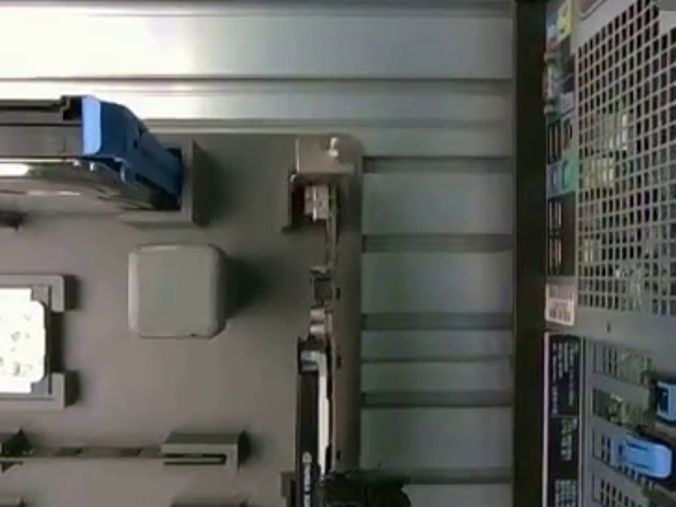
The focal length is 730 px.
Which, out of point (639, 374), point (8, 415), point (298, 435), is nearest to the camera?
point (639, 374)

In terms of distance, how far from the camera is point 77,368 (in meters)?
0.36

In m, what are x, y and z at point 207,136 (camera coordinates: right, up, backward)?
(-0.065, 0.058, -0.363)

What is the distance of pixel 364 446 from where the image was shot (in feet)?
1.21

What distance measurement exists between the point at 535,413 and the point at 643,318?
0.377 ft

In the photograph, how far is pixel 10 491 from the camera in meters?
0.35

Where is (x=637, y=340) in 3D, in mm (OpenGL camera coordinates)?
(106, -31, -258)

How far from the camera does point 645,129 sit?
25.5 centimetres

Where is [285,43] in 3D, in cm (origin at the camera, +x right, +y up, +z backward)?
(-2.7, 10.5, -37.1)

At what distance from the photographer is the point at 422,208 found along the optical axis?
0.37 meters

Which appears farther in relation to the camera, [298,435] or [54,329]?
[54,329]

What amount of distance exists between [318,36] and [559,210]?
14.7cm

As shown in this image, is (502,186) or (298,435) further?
(502,186)

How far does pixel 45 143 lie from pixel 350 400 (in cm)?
20.3

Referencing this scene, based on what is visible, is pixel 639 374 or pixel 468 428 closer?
pixel 639 374

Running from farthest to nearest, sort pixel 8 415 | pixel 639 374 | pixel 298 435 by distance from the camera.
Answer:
pixel 8 415, pixel 298 435, pixel 639 374

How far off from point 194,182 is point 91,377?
0.11 m

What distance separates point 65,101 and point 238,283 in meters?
0.16

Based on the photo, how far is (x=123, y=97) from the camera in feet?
1.21

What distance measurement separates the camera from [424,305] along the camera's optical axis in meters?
0.37

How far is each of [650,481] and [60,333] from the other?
270mm

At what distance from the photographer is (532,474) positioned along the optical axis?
35.2 cm

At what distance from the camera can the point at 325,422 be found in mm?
286
